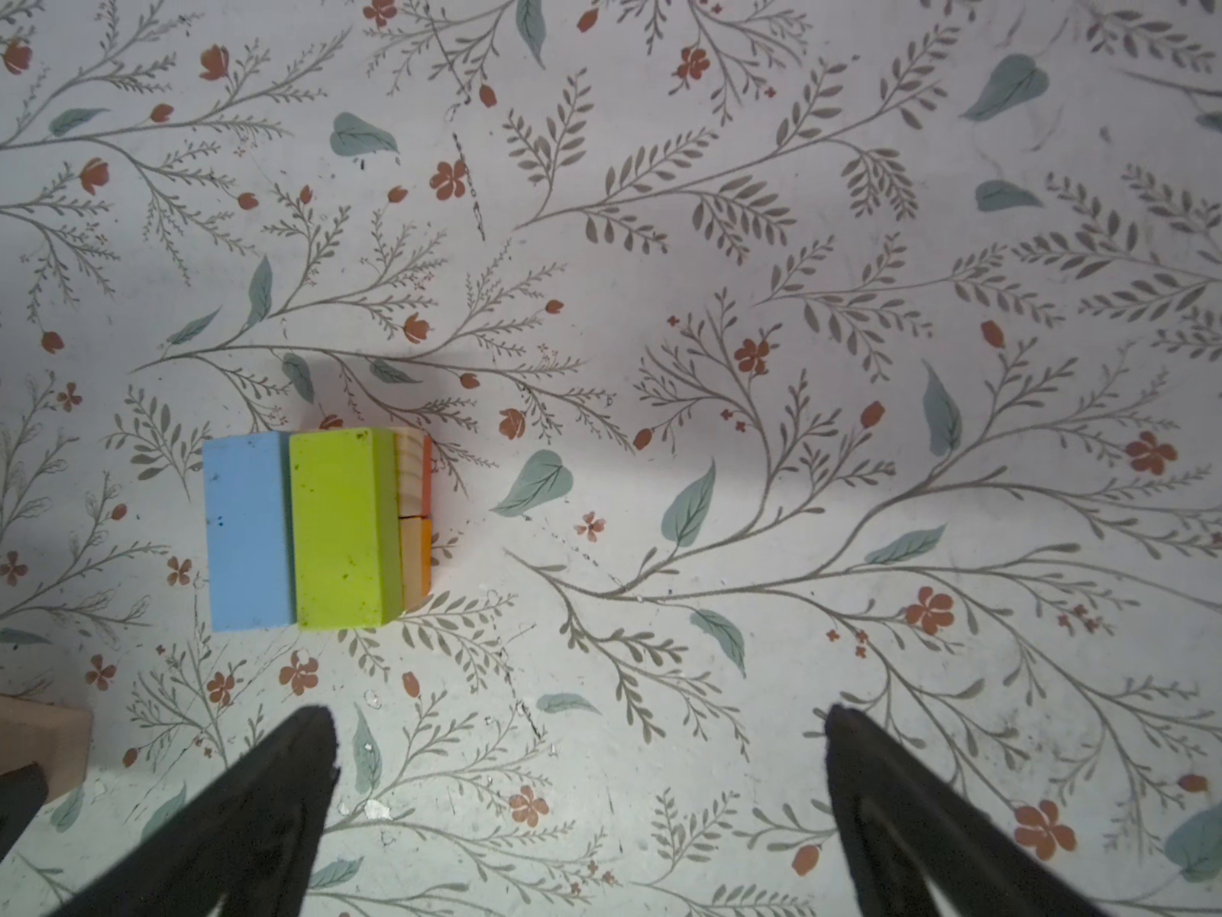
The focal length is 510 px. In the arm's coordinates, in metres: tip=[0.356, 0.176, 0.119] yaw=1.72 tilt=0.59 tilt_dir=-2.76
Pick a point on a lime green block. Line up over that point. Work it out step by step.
Lime green block: pixel (341, 528)
Spot straight below the gripper: (616, 618)
Gap right in the image ≈ -0.085 m
Gap up in the image ≈ 0.034 m
Image right, in the arm's axes = (cos(yaw), sin(yaw)) = (cos(1.72), sin(1.72)) = (-0.149, 0.989)
Image up, in the arm's axes = (-sin(yaw), cos(yaw)) = (-0.989, -0.149)
Move = gap right × image right + gap up × image up = -0.085 × (-0.149, 0.989) + 0.034 × (-0.989, -0.149) = (-0.021, -0.089) m
Target = tip + move = (0.356, 0.176) + (-0.021, -0.089) = (0.335, 0.087) m
Distance to move = √((-0.021)² + (-0.089)²) = 0.091 m
Lined up already (within 0.02 m)? 0.091 ≥ 0.02, so no
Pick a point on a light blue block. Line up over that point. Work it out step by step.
Light blue block: pixel (249, 532)
Spot straight below the gripper: (616, 618)
Gap right in the image ≈ -0.117 m
Gap up in the image ≈ 0.033 m
Image right, in the arm's axes = (cos(yaw), sin(yaw)) = (cos(1.72), sin(1.72)) = (-0.149, 0.989)
Image up, in the arm's axes = (-sin(yaw), cos(yaw)) = (-0.989, -0.149)
Move = gap right × image right + gap up × image up = -0.117 × (-0.149, 0.989) + 0.033 × (-0.989, -0.149) = (-0.015, -0.121) m
Target = tip + move = (0.356, 0.176) + (-0.015, -0.121) = (0.341, 0.055) m
Distance to move = √((-0.015)² + (-0.121)²) = 0.122 m
Lined up already (within 0.02 m)? 0.122 ≥ 0.02, so no
